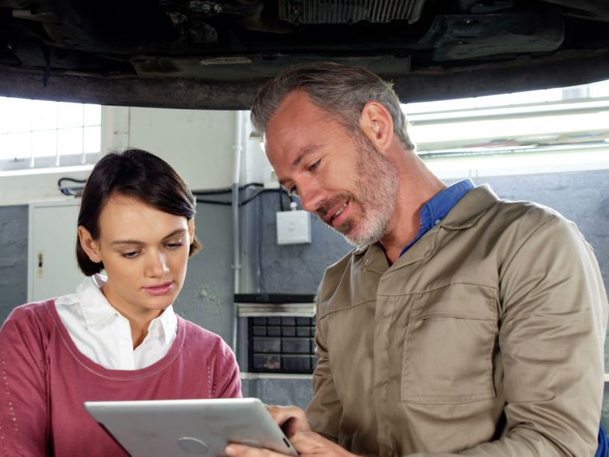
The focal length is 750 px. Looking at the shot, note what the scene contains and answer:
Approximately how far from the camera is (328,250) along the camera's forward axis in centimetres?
367

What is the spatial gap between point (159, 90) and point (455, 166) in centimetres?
179

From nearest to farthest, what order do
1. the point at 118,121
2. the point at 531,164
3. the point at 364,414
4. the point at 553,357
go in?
the point at 553,357
the point at 364,414
the point at 531,164
the point at 118,121

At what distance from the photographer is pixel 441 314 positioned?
4.06 feet

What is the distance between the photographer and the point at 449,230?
1325 millimetres

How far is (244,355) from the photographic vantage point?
3.65m

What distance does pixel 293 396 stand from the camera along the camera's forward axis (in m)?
3.57

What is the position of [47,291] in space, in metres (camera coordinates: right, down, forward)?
(-1.42, 0.35, 4.05)

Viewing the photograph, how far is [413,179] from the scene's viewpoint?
56.9 inches

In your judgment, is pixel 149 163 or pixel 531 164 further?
pixel 531 164

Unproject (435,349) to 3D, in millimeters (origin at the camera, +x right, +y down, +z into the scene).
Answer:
(213, 196, 1231)

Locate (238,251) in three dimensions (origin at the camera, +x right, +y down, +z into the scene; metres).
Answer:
(-0.33, 0.11, 3.75)

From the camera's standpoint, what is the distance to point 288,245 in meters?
3.76

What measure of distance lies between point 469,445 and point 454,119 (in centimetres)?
172

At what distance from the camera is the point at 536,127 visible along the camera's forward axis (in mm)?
2859

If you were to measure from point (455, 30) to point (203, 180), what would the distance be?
2.46m

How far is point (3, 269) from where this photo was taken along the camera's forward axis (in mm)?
4459

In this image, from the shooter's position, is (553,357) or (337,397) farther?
(337,397)

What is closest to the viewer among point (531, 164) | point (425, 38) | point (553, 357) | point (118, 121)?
point (553, 357)

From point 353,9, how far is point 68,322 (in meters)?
0.85

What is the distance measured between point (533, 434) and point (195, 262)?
291 cm

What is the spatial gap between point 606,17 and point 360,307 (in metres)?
0.73

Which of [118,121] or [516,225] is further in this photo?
[118,121]
